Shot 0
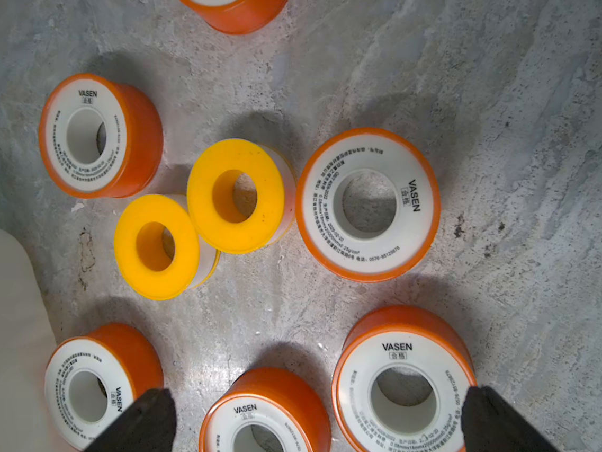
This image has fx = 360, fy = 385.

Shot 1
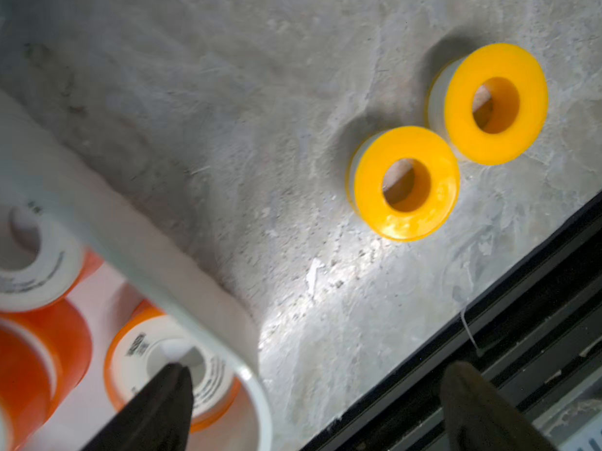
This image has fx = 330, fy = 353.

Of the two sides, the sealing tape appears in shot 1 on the left.
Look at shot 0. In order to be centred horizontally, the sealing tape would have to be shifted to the right.
